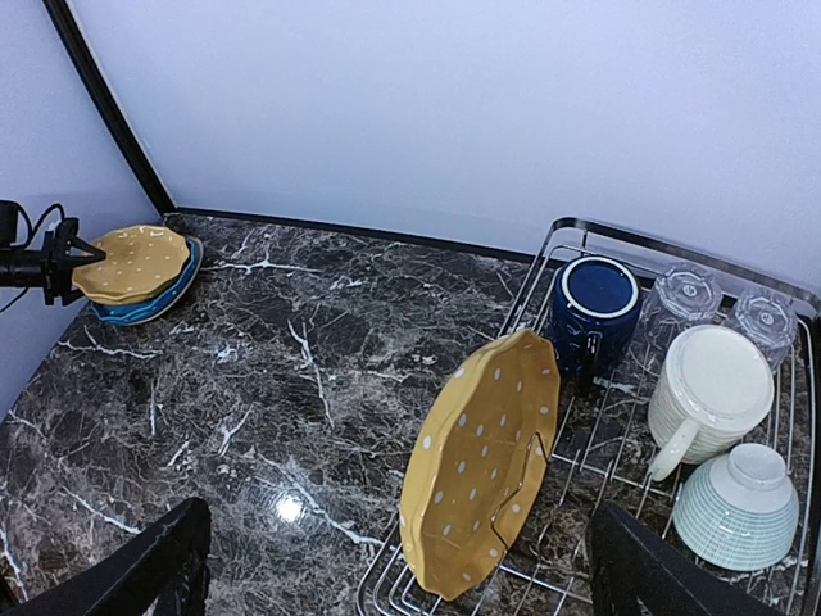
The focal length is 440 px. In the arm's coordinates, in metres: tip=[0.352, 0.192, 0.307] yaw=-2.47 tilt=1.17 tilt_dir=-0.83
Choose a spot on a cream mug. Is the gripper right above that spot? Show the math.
Cream mug: at (706, 385)
Going straight down, the gripper lands at: (455, 592)
Gap right in the picture ≈ 0.207 m
Gap up in the picture ≈ 0.115 m
Picture right, in the arm's axes = (cos(yaw), sin(yaw)) = (cos(-2.47), sin(-2.47)) = (-0.783, -0.622)
Picture up, in the arm's axes = (-sin(yaw), cos(yaw)) = (0.622, -0.783)
Move = gap right × picture right + gap up × picture up = 0.207 × (-0.783, -0.622) + 0.115 × (0.622, -0.783) = (-0.091, -0.219) m
New position = tip + move = (0.352, 0.192) + (-0.091, -0.219) = (0.261, -0.027) m
Length of the move = √((-0.091)² + (-0.219)²) = 0.237 m
Lined up (within 0.02 m)? 0.237 ≥ 0.02, so no
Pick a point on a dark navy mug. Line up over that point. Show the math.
Dark navy mug: at (594, 302)
Going straight down, the gripper lands at: (455, 592)
Gap right in the picture ≈ 0.135 m
Gap up in the picture ≈ 0.210 m
Picture right, in the arm's axes = (cos(yaw), sin(yaw)) = (cos(-2.47), sin(-2.47)) = (-0.783, -0.622)
Picture up, in the arm's axes = (-sin(yaw), cos(yaw)) = (0.622, -0.783)
Move = gap right × picture right + gap up × picture up = 0.135 × (-0.783, -0.622) + 0.210 × (0.622, -0.783) = (0.025, -0.248) m
New position = tip + move = (0.352, 0.192) + (0.025, -0.248) = (0.377, -0.056) m
Length of the move = √(0.025² + (-0.248)²) = 0.249 m
Already lined up (within 0.02 m)? 0.249 ≥ 0.02, so no
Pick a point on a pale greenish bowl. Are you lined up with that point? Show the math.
Pale greenish bowl: at (734, 512)
Going straight down, the gripper lands at: (455, 592)
Gap right in the picture ≈ 0.201 m
Gap up in the picture ≈ 0.015 m
Picture right, in the arm's axes = (cos(yaw), sin(yaw)) = (cos(-2.47), sin(-2.47)) = (-0.783, -0.622)
Picture up, in the arm's axes = (-sin(yaw), cos(yaw)) = (0.622, -0.783)
Move = gap right × picture right + gap up × picture up = 0.201 × (-0.783, -0.622) + 0.015 × (0.622, -0.783) = (-0.148, -0.137) m
New position = tip + move = (0.352, 0.192) + (-0.148, -0.137) = (0.204, 0.055) m
Length of the move = √((-0.148)² + (-0.137)²) = 0.202 m
Lined up (within 0.02 m)? 0.202 ≥ 0.02, so no
